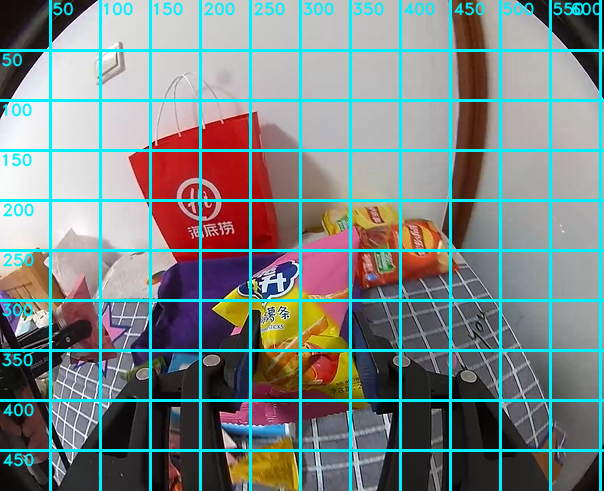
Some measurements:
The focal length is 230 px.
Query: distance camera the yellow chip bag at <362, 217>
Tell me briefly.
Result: Looks like 44.7 cm.
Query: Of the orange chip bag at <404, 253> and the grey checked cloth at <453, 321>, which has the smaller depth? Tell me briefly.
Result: The nearer one is the grey checked cloth.
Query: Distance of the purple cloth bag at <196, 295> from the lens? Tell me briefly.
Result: Roughly 39.6 cm from the viewpoint.
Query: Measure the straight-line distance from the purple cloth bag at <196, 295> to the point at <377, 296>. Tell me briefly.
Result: Estimated: 32.1 cm.
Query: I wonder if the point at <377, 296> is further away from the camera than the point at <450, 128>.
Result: No
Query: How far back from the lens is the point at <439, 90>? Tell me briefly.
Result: The point at <439, 90> sits about 35.6 cm away.
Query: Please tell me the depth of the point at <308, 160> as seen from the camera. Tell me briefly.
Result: Somewhere near 45.6 cm.
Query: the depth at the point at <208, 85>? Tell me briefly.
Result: 32.8 cm from the camera.
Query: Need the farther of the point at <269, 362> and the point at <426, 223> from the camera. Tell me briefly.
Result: The point at <426, 223>, I'd say.
